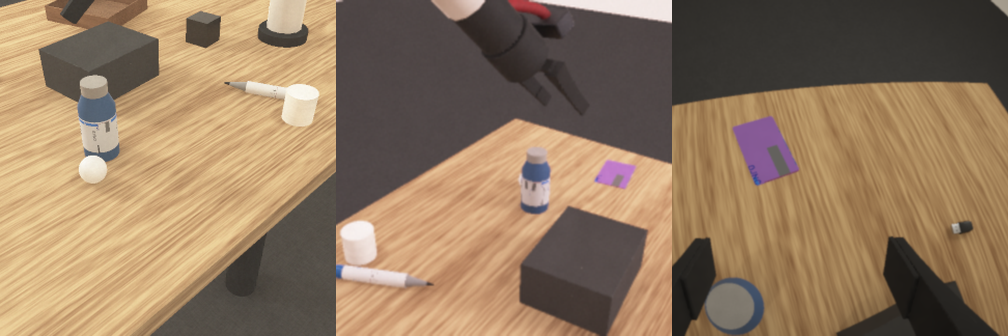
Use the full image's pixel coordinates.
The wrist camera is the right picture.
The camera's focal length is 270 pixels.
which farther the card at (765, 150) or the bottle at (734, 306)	The card.
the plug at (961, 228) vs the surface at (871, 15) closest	The plug at (961, 228).
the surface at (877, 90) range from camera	41.8 cm.
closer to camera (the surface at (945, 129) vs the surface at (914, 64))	The surface at (945, 129).
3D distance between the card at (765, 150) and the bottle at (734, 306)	20.0 cm.
